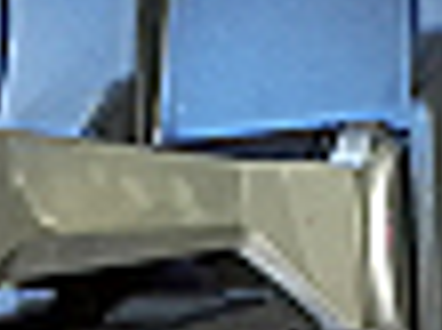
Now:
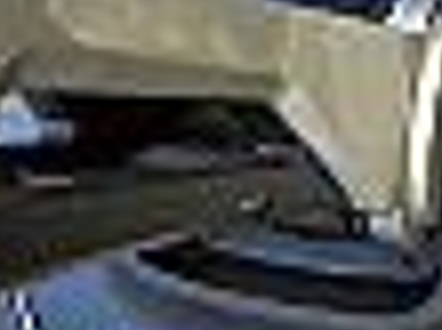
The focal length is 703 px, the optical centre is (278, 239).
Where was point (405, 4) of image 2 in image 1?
[347, 137]
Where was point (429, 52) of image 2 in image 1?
[375, 179]
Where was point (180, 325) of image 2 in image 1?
out of view
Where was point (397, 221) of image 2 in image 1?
out of view
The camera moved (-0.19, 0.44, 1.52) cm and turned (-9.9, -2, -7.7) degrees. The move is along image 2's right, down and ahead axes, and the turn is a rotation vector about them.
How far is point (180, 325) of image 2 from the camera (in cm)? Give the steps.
Match in image 1: out of view, so can't triangulate
Depth by eye: about 45.9 cm
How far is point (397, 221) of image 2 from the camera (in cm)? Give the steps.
Match in image 1: out of view, so can't triangulate
Depth by eye: about 32.8 cm
